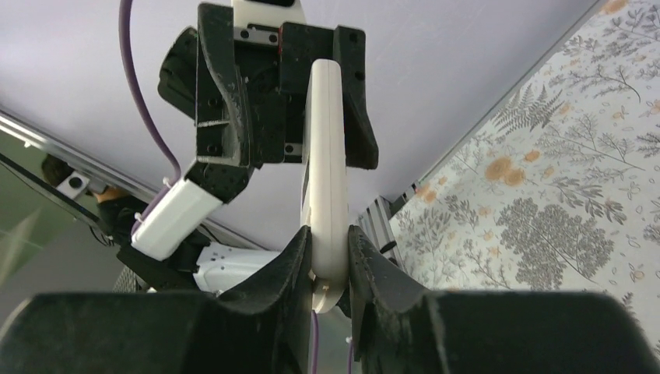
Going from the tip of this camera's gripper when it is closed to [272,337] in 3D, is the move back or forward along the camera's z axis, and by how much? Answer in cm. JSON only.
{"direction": "back", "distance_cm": 10.1}

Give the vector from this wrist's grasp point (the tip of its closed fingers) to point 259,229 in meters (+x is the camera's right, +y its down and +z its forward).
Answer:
(-0.185, 0.079, 0.701)

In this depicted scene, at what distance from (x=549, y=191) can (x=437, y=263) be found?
19.2cm

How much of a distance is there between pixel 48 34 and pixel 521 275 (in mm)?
858

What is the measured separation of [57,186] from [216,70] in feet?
2.380

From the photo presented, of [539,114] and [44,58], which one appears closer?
[539,114]

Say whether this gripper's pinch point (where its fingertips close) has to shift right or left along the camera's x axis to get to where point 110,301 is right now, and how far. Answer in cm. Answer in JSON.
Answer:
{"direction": "left", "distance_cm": 2.1}

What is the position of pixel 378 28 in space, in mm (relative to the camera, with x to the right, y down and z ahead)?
(85, -302, 624)

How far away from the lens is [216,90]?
219 millimetres

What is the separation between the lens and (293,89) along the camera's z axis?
0.238 m

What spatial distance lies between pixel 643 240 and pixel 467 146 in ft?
1.117

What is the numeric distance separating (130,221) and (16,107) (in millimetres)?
308

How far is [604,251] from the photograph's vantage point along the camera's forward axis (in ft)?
1.133

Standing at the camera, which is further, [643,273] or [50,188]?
[50,188]

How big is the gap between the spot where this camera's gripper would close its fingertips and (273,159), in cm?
11.1

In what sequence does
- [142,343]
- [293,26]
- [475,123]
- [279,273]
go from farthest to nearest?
[475,123] > [293,26] > [279,273] > [142,343]

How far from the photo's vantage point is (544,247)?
401 millimetres

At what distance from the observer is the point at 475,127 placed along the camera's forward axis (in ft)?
2.192

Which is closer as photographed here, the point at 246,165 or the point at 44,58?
the point at 246,165

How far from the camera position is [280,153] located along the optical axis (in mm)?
244

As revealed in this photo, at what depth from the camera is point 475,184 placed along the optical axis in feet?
1.825

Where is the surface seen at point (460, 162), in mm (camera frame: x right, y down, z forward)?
(235, -52, 620)

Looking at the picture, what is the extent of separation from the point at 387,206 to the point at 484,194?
276mm

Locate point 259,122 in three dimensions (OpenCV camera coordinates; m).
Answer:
(-0.052, -0.048, 0.239)

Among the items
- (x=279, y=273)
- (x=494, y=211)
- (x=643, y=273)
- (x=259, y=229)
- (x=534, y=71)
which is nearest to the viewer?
(x=279, y=273)

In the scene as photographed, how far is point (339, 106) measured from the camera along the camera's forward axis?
16.9cm

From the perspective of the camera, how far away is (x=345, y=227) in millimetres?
135
